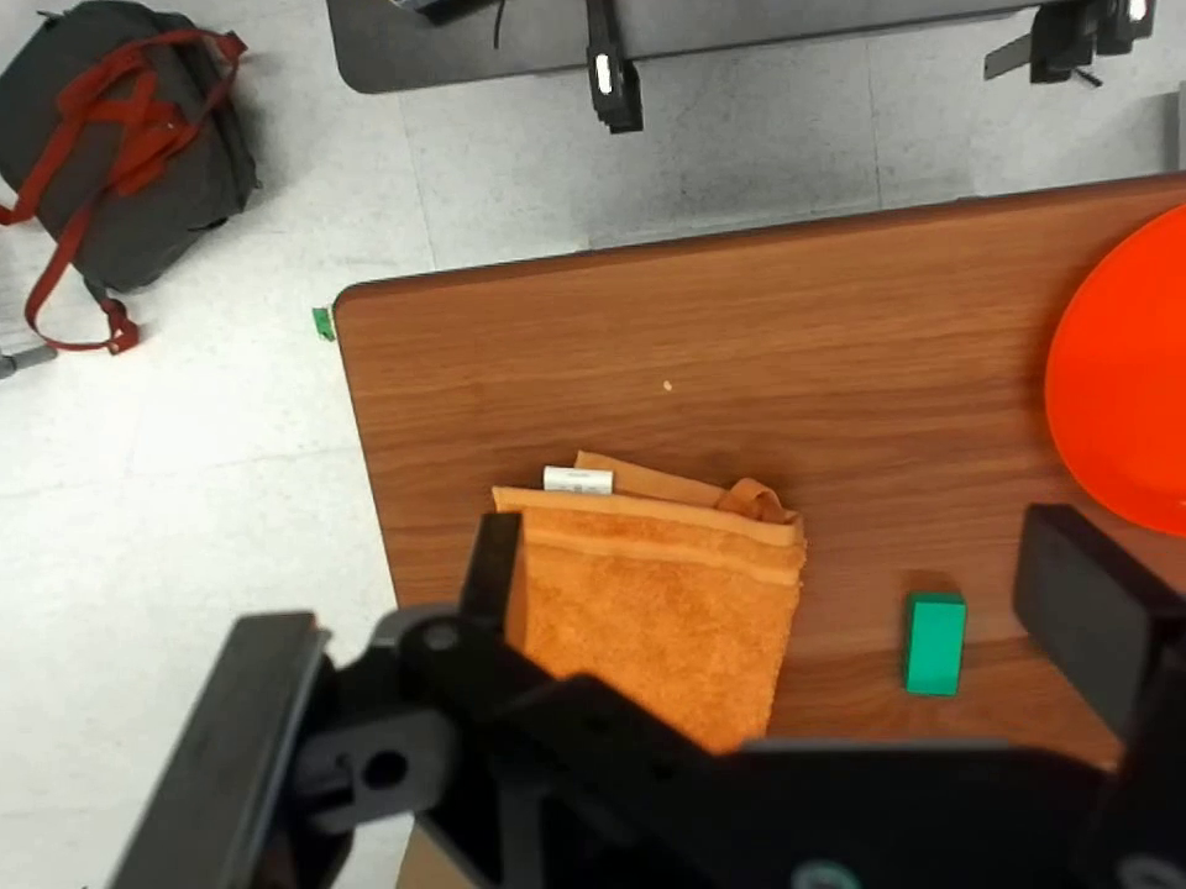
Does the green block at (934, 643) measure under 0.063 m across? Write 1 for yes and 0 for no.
1
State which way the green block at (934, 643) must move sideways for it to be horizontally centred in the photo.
Left.
